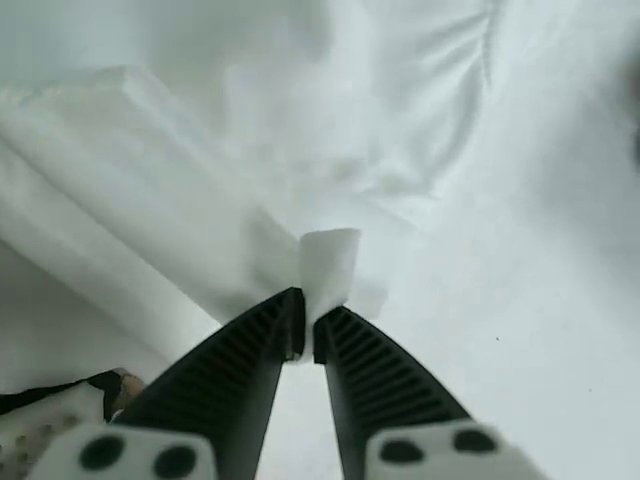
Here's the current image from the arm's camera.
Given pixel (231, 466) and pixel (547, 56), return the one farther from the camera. Pixel (547, 56)
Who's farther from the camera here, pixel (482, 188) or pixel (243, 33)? Pixel (482, 188)
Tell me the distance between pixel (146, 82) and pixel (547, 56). 5.6 in
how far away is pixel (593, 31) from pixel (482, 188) 2.6 in
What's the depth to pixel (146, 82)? 6.0 in
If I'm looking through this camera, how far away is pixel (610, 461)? 8.8 in
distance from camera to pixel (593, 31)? 6.4 in
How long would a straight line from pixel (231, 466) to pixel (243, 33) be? 5.2 in
